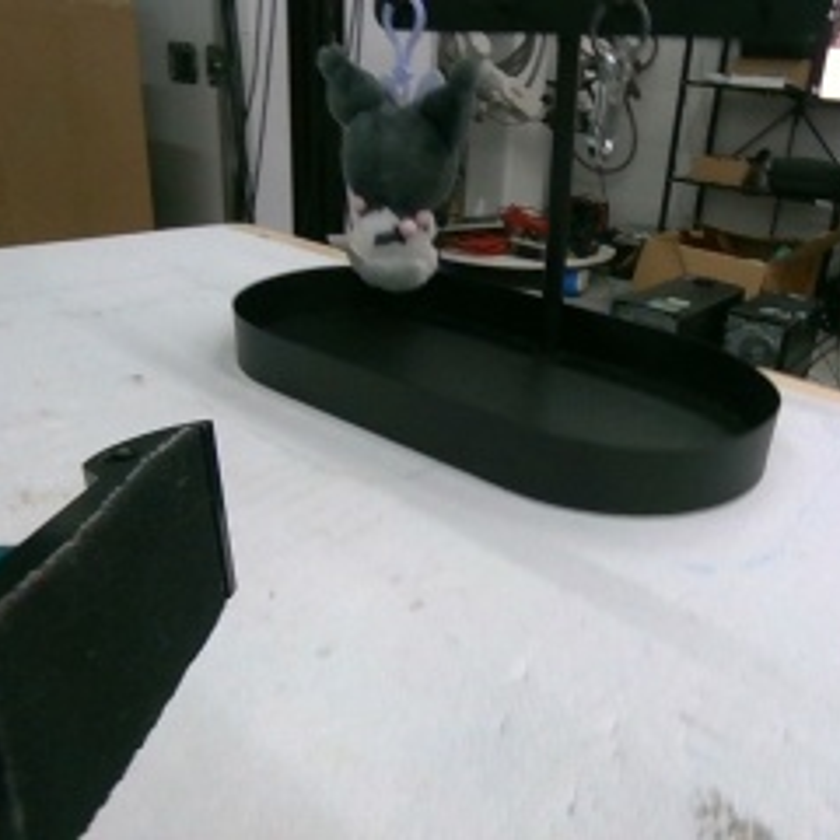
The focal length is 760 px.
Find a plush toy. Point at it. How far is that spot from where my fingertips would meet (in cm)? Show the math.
Where the fingertips would meet: pixel (568, 462), depth ≈ 11.2 cm
Plush toy: pixel (400, 134), depth ≈ 40.6 cm
Ahead = object depth - fingertip depth = 40.6 - 11.2 = 29.4 cm
Right of the fingertips ≈ -6.6 cm
Down from the fingertips ≈ -15.8 cm
Distance = √(ahead² + right² + down²) = √(29.4² + (-6.6)² + (-15.8)²) = 34.0 cm
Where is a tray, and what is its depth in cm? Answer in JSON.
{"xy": [603, 414], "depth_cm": 37.6}
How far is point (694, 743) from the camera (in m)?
0.193
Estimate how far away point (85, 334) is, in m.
0.424
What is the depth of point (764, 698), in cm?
20.9
